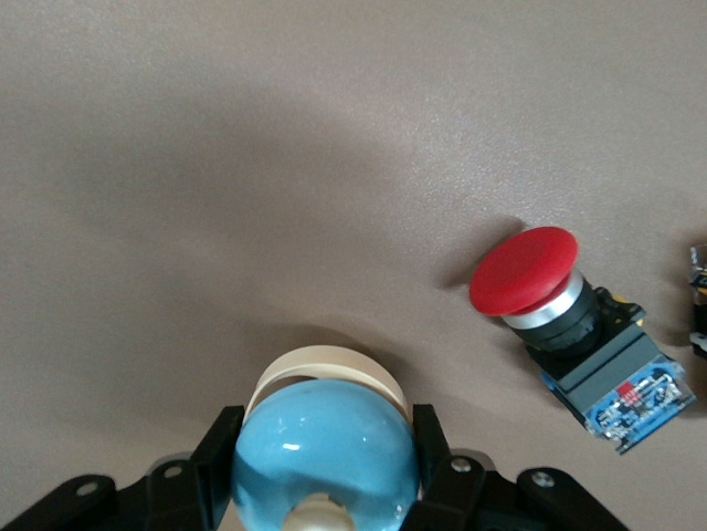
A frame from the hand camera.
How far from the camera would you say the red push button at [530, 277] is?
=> about 0.130 m
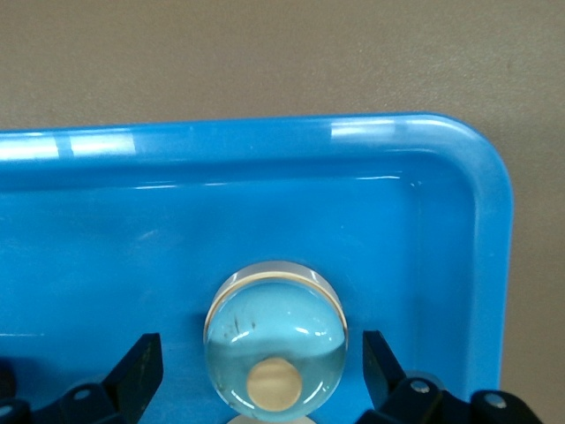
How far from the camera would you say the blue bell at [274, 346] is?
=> about 0.125 m
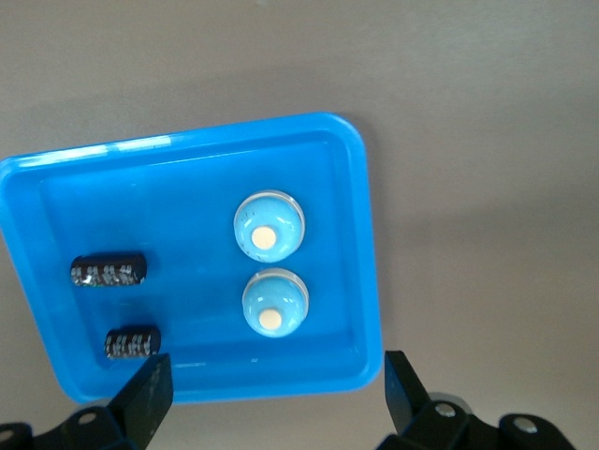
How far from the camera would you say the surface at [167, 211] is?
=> about 0.343 m
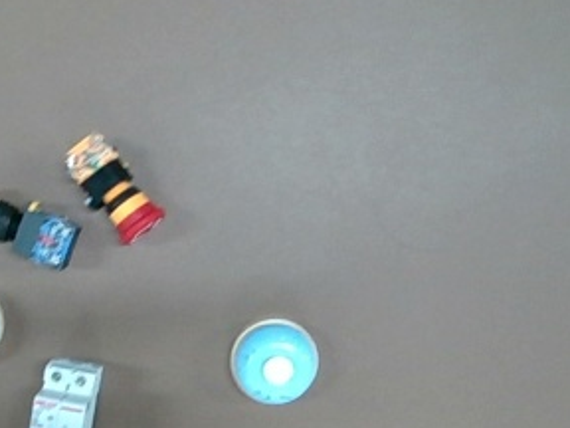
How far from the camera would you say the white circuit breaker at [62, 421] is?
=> about 0.496 m
